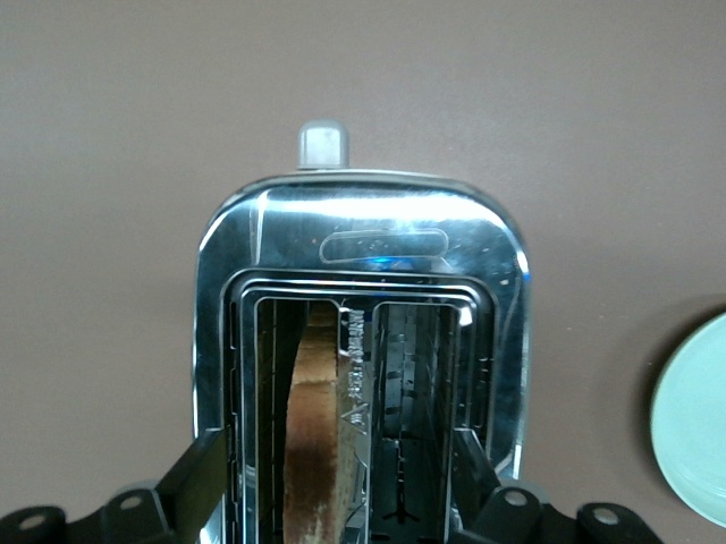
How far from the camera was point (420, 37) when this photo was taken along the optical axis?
13.61 inches

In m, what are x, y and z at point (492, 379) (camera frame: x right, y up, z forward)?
(0.056, -0.045, 0.193)

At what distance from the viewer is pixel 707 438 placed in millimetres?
365

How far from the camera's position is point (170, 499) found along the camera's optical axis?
0.376 ft

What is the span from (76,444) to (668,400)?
525 mm

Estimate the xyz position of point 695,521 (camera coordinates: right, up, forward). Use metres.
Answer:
(0.287, -0.214, 0.381)

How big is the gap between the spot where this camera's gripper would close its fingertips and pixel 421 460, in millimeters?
131

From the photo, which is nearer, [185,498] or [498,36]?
[185,498]

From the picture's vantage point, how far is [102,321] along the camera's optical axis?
0.390m

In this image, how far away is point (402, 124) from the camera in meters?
0.355

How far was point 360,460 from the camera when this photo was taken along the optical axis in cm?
20.2

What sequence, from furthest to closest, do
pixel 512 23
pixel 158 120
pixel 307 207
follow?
pixel 158 120 → pixel 512 23 → pixel 307 207

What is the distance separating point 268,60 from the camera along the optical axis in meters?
0.354

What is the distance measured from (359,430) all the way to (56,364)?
13.55 inches

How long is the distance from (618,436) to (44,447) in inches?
20.51

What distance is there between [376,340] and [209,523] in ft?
0.383

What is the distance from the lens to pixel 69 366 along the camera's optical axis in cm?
39.7

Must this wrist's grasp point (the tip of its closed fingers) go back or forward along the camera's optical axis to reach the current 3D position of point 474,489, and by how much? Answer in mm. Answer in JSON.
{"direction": "back", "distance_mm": 47}

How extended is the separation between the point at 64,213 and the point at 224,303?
282 millimetres

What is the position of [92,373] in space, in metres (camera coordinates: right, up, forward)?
(-0.250, -0.088, 0.397)

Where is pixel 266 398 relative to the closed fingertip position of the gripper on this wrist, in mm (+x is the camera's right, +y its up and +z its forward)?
(-37, 5, 41)

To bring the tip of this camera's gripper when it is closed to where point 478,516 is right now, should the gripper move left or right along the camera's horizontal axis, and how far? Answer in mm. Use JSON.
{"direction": "right", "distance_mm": 36}

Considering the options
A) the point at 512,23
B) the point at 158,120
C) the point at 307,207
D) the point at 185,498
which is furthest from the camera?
the point at 158,120

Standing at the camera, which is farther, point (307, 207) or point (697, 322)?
point (697, 322)

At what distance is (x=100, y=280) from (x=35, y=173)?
0.347 ft

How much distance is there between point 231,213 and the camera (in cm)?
18.8

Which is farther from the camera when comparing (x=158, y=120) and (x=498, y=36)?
(x=158, y=120)
